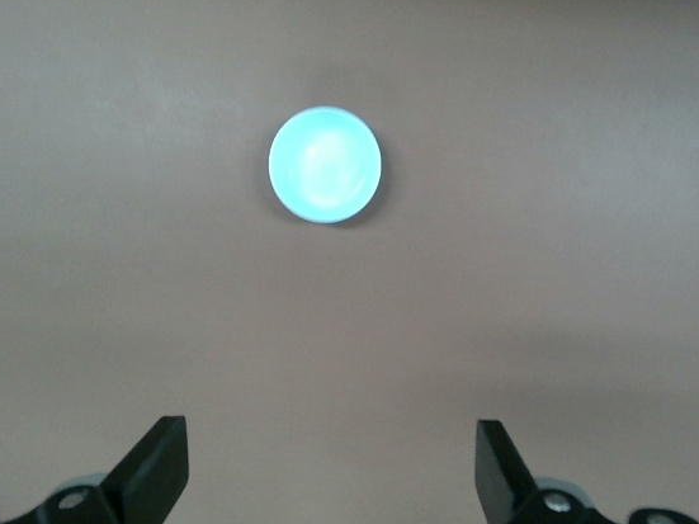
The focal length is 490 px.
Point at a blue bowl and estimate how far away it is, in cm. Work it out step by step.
Location: (325, 165)
Edges: (325, 107), (325, 222)
Size in the image = 222 - 107 = 115 px
Actual size ≈ 12.4 cm
Distance from the camera = focal length · actual size / size in the image = 490 · 12.4 / 115 = 52.8 cm
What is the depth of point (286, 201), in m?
0.535
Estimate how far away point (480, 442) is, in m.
0.141
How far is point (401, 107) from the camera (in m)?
0.557
